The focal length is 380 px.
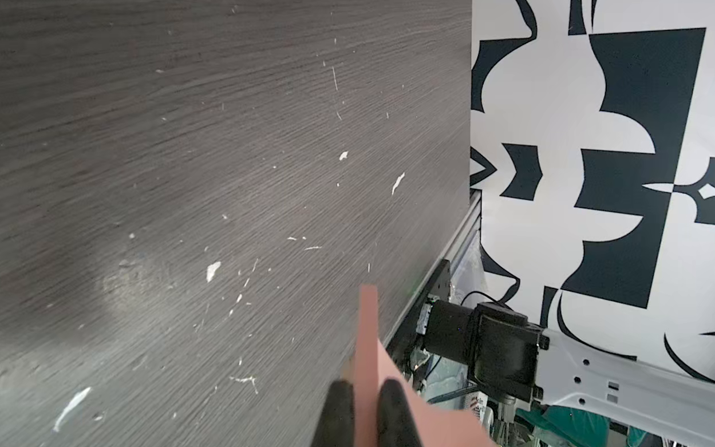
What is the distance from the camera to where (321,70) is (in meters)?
0.26

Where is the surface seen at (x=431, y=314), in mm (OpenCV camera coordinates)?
(94, 104, 493)

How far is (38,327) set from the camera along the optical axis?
143mm

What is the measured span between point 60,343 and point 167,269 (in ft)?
0.15

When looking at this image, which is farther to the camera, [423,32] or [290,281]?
[423,32]

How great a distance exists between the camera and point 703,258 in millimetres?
592

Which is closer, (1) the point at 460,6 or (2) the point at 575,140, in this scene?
(1) the point at 460,6

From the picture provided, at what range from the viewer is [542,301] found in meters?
0.76

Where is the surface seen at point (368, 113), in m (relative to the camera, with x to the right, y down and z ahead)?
(0.010, -0.090, 0.324)

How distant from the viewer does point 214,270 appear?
0.683ft

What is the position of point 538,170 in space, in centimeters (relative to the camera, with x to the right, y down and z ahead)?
(31.5, -8.8, 66.1)

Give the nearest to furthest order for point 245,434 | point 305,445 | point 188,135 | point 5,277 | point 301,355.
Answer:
point 5,277 < point 188,135 < point 245,434 < point 301,355 < point 305,445

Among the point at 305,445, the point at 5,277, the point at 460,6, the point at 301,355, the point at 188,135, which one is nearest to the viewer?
the point at 5,277

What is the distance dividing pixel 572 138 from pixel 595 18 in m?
0.17

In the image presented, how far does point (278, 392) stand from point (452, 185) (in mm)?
392

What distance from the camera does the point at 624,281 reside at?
66.8cm

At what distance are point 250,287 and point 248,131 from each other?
8.6cm

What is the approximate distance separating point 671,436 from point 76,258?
46.2 centimetres

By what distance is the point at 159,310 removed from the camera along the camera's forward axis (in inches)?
7.24

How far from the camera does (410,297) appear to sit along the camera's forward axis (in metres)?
0.48

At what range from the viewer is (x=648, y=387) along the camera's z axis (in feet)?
1.20

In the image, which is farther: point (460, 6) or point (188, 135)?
point (460, 6)

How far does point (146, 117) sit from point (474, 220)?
2.082ft
